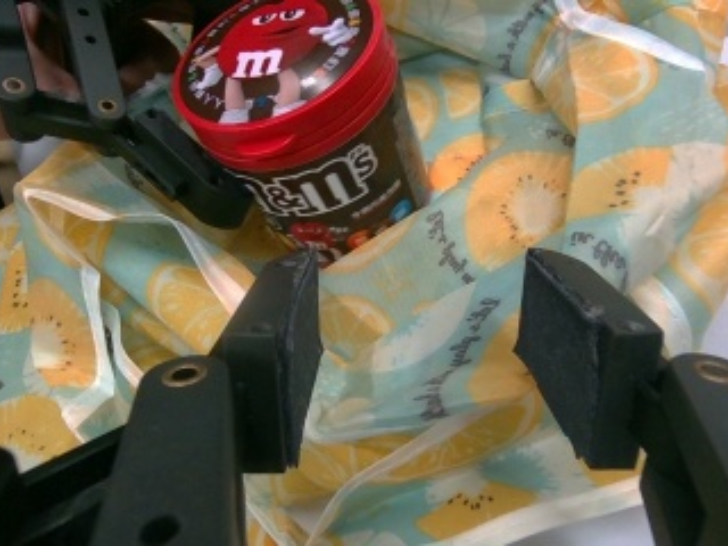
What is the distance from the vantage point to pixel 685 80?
0.416 ft

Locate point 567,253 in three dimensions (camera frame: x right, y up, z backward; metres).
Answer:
(0.040, 0.004, -0.095)

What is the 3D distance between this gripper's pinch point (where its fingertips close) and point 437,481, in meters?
0.054

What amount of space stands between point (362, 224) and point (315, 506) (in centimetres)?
8.6

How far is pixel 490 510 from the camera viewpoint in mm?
126

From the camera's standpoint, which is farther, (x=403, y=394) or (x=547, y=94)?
(x=547, y=94)

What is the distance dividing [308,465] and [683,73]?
145 mm

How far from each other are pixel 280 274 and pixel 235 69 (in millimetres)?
76

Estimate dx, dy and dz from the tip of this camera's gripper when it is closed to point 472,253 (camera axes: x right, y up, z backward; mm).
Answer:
(19, 13, -44)

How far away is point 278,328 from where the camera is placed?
0.073 metres

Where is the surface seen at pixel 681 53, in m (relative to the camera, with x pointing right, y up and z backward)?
(0.091, 0.063, -0.136)

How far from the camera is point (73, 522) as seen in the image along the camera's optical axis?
0.195 feet

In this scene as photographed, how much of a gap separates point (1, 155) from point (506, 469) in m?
0.348

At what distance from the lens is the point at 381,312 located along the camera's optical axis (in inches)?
6.29

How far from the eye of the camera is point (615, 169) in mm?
118

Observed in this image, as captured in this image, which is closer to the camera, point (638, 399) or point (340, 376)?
point (638, 399)

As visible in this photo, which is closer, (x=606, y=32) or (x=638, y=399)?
(x=638, y=399)

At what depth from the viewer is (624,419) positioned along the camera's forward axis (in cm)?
7.2

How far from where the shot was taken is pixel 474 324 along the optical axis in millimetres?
115

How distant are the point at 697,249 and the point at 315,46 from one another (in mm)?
111

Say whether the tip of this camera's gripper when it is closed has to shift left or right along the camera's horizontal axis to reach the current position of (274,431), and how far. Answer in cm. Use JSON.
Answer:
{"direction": "left", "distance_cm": 2.9}

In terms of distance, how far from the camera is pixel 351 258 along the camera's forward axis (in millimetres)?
170

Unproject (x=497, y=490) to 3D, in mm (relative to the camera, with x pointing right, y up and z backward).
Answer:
(35, -57, -127)

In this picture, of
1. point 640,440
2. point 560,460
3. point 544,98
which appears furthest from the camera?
point 544,98

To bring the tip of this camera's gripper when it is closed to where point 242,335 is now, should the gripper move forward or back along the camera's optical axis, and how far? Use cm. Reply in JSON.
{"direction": "back", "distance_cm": 4.0}

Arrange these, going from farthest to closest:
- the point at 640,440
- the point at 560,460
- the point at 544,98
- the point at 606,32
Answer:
the point at 544,98
the point at 606,32
the point at 560,460
the point at 640,440
